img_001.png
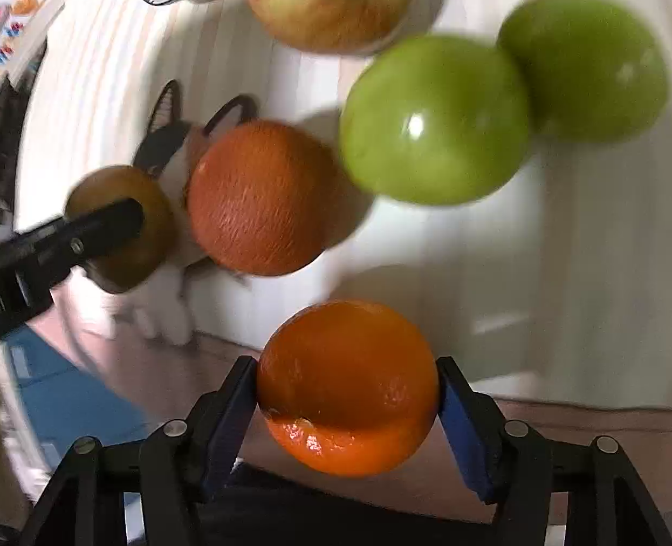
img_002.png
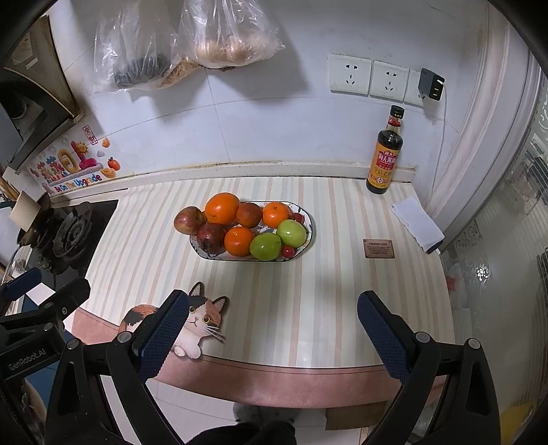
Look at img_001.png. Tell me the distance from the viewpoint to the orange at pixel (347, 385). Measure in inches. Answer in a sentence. The orange at pixel (347, 385) sits about 3.3in away.
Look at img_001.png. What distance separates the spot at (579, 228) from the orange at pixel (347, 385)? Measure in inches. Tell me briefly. Looks like 3.9in.
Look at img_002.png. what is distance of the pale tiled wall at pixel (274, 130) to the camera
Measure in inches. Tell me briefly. 18.7in or so.
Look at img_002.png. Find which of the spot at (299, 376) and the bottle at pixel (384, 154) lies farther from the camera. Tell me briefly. Probably the bottle at pixel (384, 154).
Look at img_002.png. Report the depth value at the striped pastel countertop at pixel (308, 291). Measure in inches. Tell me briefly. Estimated at 15.7in.
